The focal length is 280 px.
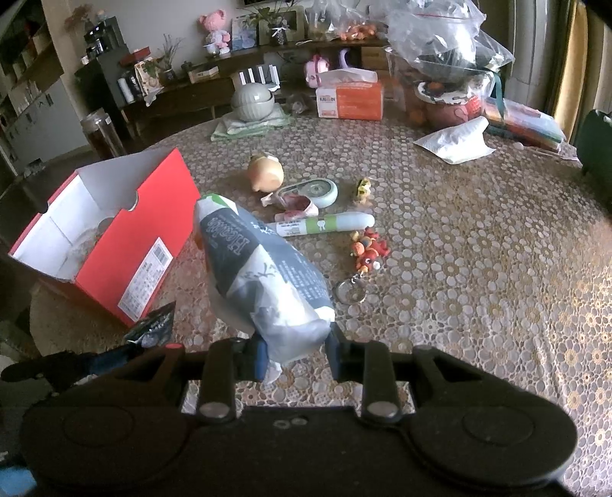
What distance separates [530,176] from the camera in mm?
355

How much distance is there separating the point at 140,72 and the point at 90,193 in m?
2.064

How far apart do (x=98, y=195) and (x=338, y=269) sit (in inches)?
18.46

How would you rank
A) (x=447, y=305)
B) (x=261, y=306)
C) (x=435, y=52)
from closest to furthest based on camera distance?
(x=261, y=306) < (x=447, y=305) < (x=435, y=52)

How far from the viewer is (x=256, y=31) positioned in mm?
1505

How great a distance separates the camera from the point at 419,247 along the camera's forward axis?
11.87 inches

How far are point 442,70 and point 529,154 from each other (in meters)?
0.237

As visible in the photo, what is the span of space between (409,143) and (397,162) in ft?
0.232

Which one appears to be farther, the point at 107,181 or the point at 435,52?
the point at 107,181

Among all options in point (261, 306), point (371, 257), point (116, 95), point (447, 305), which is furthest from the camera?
point (116, 95)

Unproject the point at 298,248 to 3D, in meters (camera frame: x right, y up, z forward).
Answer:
(-0.003, 0.015, 0.325)

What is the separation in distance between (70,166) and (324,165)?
323.2cm

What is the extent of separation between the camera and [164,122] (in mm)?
2125

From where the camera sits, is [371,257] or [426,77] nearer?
[371,257]

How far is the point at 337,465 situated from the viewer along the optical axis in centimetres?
4.1

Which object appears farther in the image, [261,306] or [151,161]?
[151,161]

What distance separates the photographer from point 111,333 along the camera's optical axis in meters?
0.288

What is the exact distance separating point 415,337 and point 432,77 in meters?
0.458

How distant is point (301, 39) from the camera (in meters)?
1.421

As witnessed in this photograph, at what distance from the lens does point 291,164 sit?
442 millimetres

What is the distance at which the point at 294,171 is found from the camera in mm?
429

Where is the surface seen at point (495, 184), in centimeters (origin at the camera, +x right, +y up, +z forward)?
(29.8, 11.8, 35.1)

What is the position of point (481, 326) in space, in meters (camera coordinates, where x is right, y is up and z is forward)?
(0.174, -0.063, 0.230)
